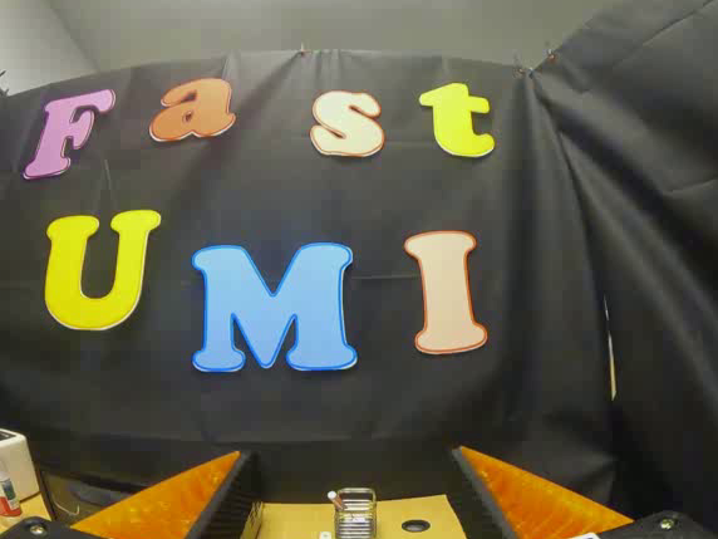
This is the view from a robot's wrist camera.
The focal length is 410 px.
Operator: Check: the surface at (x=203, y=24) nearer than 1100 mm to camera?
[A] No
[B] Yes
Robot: [A] No
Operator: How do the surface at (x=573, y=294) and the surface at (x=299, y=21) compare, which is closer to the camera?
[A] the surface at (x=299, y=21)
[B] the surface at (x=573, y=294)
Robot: [B] the surface at (x=573, y=294)
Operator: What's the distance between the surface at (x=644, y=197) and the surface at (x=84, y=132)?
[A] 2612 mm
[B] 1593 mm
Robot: [B] 1593 mm
